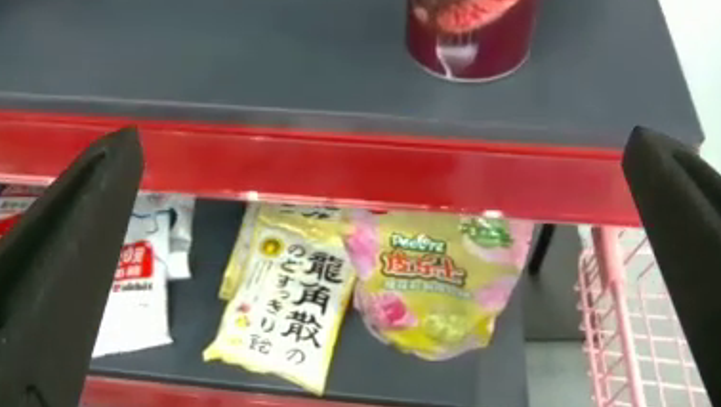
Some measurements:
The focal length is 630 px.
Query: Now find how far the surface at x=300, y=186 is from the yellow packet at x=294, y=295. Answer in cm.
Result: 39.0
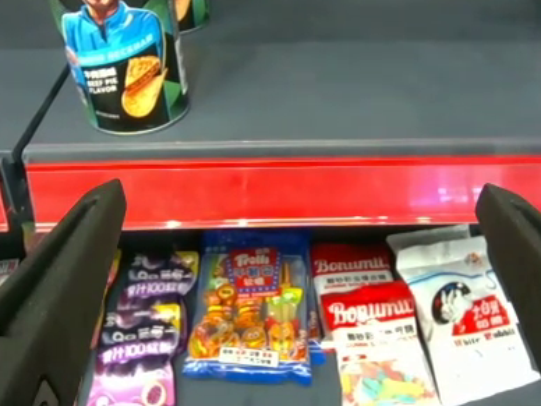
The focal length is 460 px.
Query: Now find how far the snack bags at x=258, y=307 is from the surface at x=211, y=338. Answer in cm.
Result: 7.6
